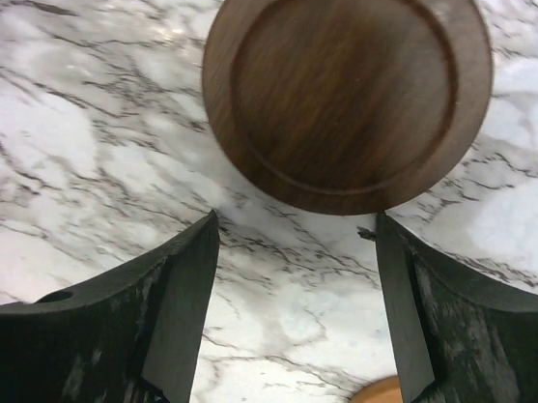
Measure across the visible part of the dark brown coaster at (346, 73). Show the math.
Actual span ≈ 8.8 cm
Edge pixels: (203, 76), (492, 76)
Span in pixels = 492 - 203 = 289 px
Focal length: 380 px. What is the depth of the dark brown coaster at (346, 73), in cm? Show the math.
Distance from the camera = focal length × actual span / span in pixels = 380 × 8.8 / 289 = 11.6 cm
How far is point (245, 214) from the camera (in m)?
0.151
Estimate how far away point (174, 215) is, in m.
0.153
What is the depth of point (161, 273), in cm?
9.4
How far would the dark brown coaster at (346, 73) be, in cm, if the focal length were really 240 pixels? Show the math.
Distance from the camera = focal length × actual span / span in pixels = 240 × 8.8 / 289 = 7.3 cm
